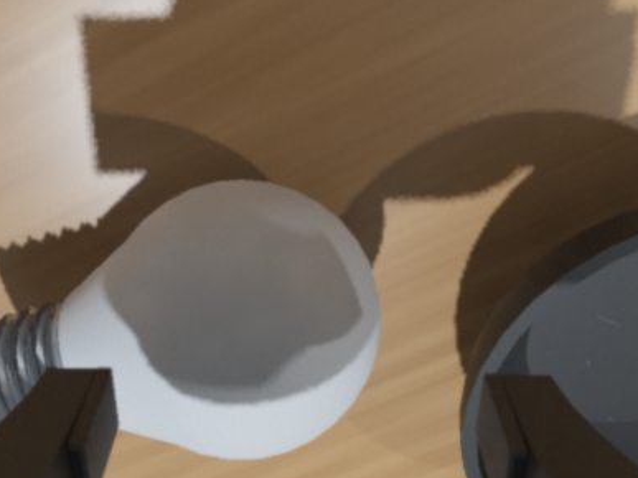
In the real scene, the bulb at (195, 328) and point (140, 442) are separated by 8.4cm, point to point.
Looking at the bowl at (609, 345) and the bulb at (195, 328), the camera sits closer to the bulb.
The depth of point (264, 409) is 12.5cm.
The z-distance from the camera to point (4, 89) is 15.2cm.
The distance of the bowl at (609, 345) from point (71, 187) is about 12.6cm.
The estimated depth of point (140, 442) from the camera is 19.2cm.
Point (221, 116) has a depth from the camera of 15.7cm.
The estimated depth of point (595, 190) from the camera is 16.9cm.
